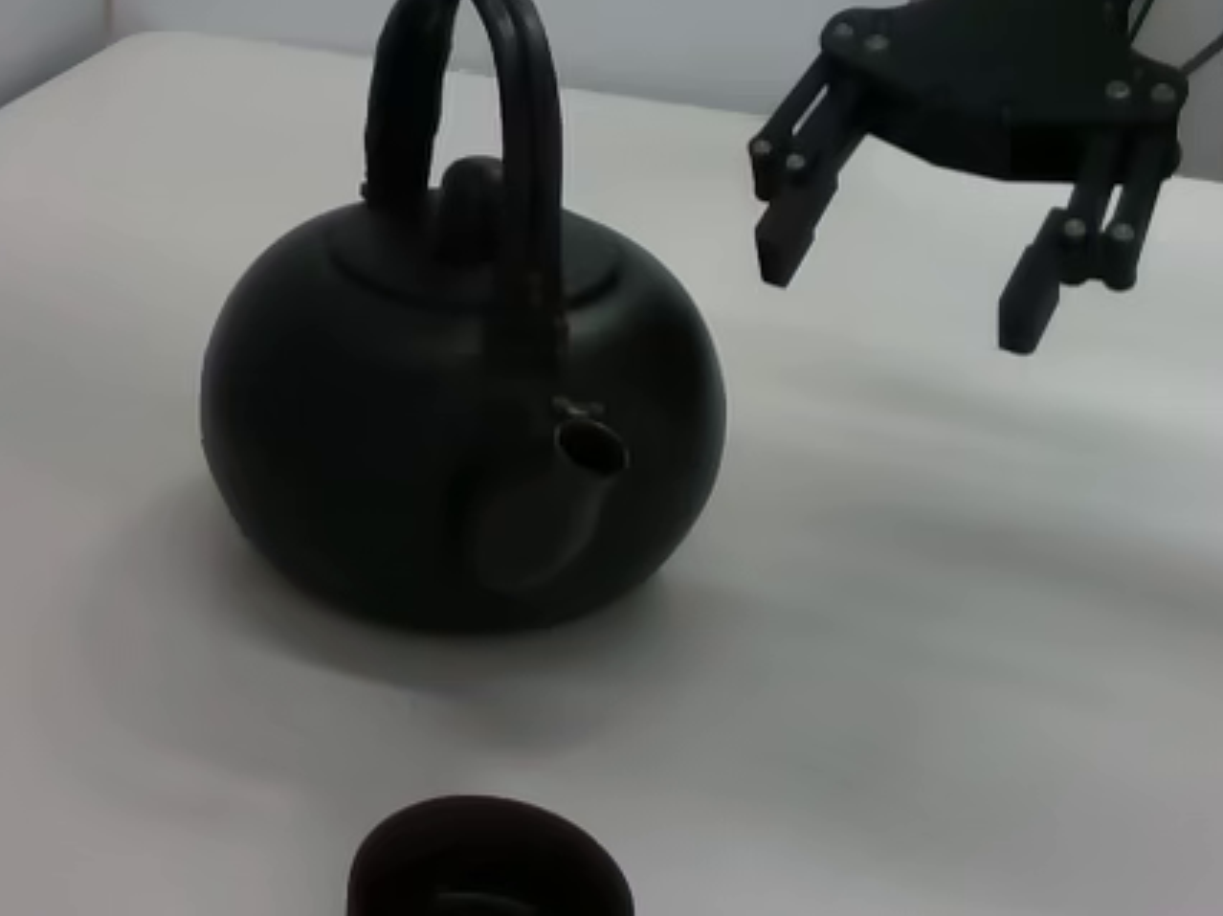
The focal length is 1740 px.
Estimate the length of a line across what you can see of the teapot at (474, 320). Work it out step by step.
Physical size ≈ 12.1 cm
Edge pixels: (304, 224), (719, 459)
Size in pixels = √((719 - 304)² + (459 - 224)²) = 477 px
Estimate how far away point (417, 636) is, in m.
0.435
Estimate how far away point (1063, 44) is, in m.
0.428
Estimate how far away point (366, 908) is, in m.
0.320
